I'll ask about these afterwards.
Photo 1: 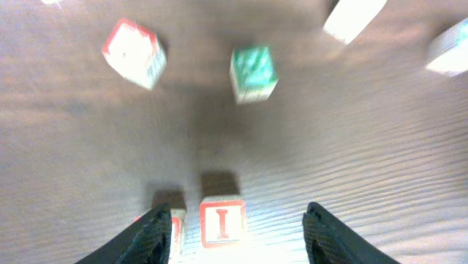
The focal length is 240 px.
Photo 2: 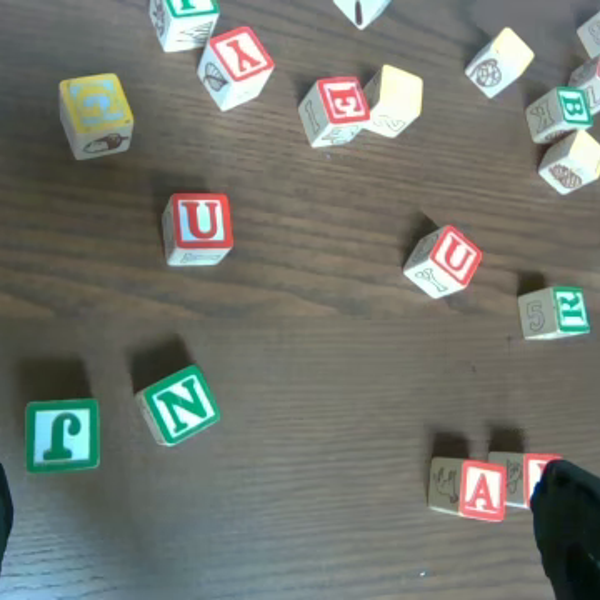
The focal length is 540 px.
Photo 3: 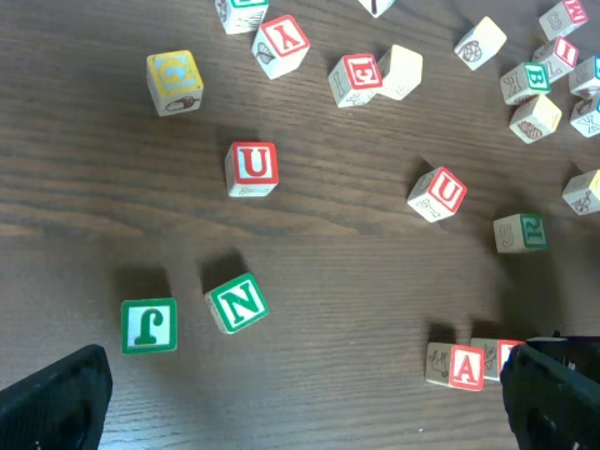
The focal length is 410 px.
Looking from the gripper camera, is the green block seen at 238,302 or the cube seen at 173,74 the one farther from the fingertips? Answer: The cube
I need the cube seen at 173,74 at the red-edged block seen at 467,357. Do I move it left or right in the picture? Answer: Right
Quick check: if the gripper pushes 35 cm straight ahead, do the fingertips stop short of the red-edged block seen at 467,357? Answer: No
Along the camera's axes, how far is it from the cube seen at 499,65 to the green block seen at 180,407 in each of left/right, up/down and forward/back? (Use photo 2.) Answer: Left: 20.8 cm, down: 22.0 cm and back: 13.4 cm
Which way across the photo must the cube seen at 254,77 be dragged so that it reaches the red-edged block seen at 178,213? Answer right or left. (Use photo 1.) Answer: Left
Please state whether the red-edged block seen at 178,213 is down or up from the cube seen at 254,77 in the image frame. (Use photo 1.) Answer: Down
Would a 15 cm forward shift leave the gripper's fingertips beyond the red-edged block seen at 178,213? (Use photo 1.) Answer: Yes
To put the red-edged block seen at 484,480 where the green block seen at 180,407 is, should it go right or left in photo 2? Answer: Left
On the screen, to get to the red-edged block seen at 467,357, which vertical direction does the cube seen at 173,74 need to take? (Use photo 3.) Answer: Down
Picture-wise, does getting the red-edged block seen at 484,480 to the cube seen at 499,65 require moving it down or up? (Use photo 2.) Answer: Up
